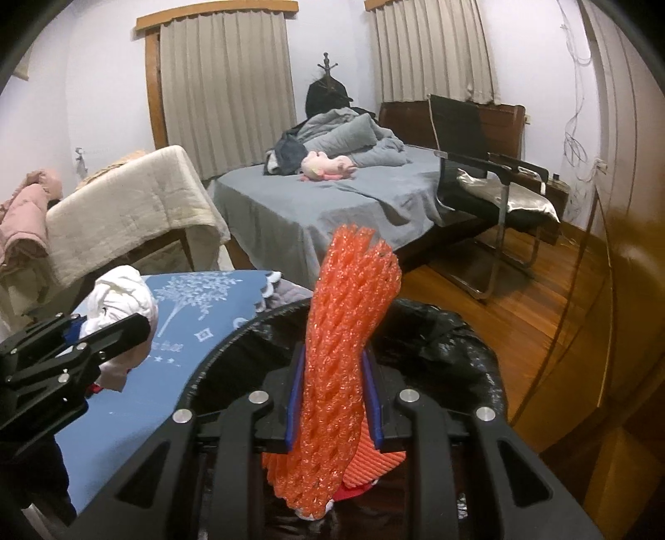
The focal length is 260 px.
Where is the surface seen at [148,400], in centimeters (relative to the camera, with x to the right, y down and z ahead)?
(-24.1, 15.4, 24.4)

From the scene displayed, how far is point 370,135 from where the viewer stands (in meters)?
1.455

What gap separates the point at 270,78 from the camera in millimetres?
2130

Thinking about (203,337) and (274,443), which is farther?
(203,337)

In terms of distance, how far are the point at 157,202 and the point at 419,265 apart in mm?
1263

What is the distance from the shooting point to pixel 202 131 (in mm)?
2027

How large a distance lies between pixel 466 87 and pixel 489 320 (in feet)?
7.222

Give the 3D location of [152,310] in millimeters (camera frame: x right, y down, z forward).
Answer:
(-114, 17, 131)

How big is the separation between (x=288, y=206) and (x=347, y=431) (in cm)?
96.3

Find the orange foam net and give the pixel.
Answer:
(347, 332)

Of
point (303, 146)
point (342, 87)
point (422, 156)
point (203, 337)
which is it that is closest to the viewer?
point (203, 337)

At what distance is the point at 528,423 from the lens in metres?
0.560

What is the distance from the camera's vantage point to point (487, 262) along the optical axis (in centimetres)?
130.5

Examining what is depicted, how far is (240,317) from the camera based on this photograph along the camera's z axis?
38.4 cm

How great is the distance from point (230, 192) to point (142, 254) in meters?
1.153

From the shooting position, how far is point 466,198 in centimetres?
101.0

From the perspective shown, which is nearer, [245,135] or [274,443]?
[274,443]

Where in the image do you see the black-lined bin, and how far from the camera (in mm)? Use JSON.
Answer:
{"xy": [437, 332], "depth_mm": 276}

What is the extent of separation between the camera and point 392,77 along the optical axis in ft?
7.203
